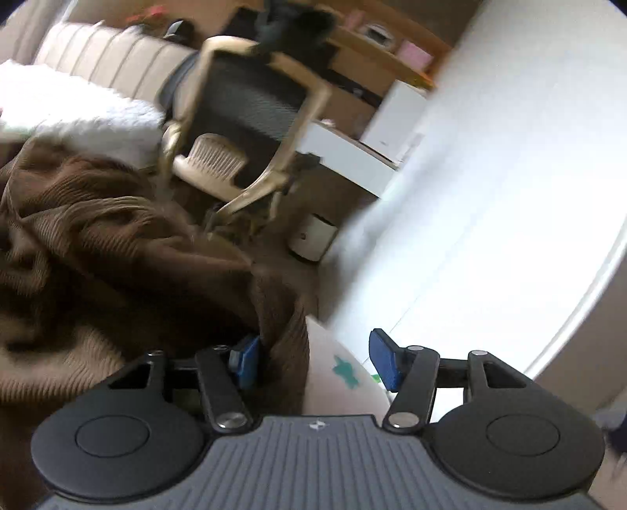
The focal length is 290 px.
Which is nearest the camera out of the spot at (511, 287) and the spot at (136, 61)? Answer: the spot at (511, 287)
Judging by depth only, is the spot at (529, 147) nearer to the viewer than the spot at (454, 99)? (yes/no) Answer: yes
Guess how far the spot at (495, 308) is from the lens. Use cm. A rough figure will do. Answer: around 51 cm
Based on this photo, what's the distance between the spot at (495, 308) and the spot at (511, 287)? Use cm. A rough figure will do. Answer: around 5 cm
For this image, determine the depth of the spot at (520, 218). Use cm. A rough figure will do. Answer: around 52 cm
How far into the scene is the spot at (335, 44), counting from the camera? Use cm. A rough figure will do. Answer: around 152 cm
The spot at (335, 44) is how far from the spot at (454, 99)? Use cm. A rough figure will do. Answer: around 95 cm
